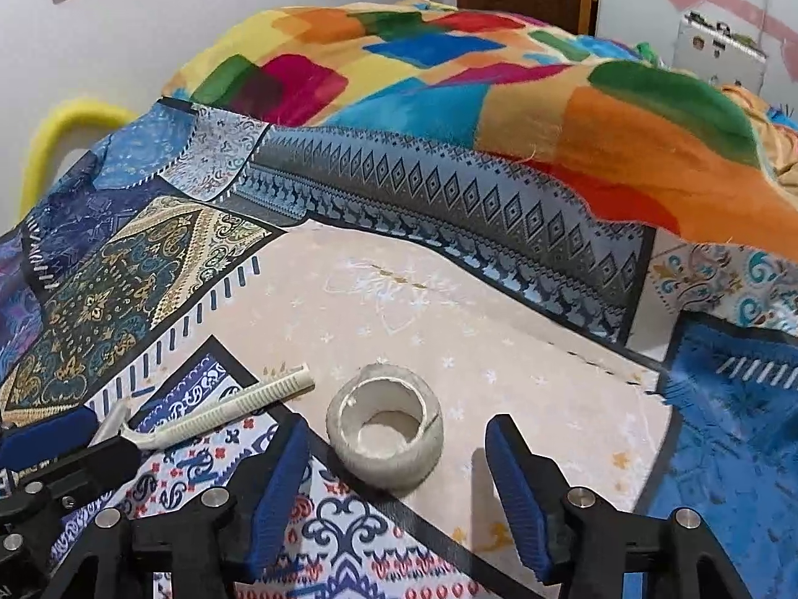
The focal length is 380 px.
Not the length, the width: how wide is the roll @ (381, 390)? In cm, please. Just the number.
4.0

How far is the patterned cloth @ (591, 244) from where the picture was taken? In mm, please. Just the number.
188

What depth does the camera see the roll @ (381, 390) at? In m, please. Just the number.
0.126

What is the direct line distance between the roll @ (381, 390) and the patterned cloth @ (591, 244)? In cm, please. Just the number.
14.6

